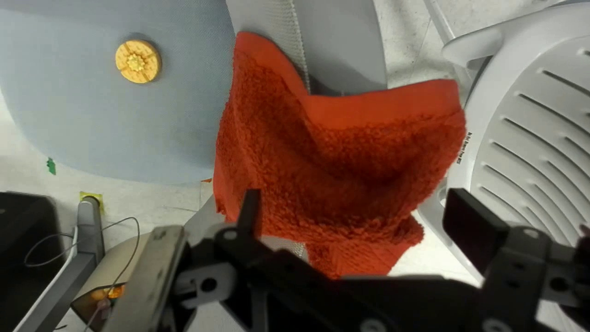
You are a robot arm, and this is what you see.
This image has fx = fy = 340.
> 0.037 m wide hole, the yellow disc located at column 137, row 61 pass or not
No.
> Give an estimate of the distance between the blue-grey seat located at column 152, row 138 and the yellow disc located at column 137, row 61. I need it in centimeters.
approx 15.2 cm
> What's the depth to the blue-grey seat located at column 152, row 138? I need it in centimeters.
It's about 67.2 cm away.
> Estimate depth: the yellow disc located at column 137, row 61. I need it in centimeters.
Its depth is about 58.7 cm.
